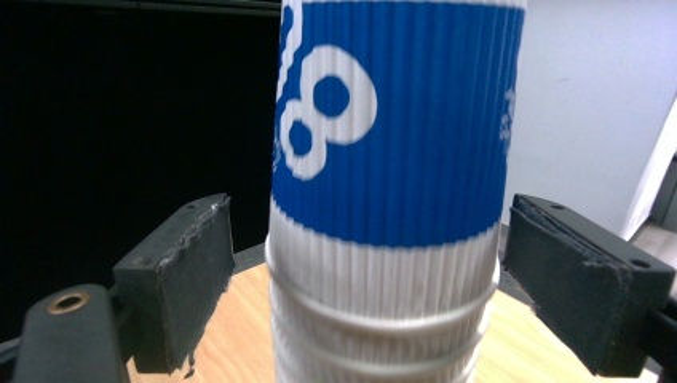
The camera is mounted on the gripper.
farther from lens, the surface at (69, 260) or the top cup at pixel (399, 120) - The surface at (69, 260)
measured distance the surface at (339, 278) to the top cup at pixel (399, 120) - 41 millimeters
camera depth of the surface at (134, 109) - 958 millimeters
camera depth of the surface at (559, 259) - 75 millimeters
the surface at (617, 319)/the surface at (149, 153) farther from lens - The surface at (149, 153)
distance camera to the surface at (497, 112) - 81 millimeters
the surface at (559, 259) / the surface at (134, 109) distance - 1101 millimeters
estimated 3D distance, the surface at (497, 112) to the surface at (617, 319) - 48 millimeters
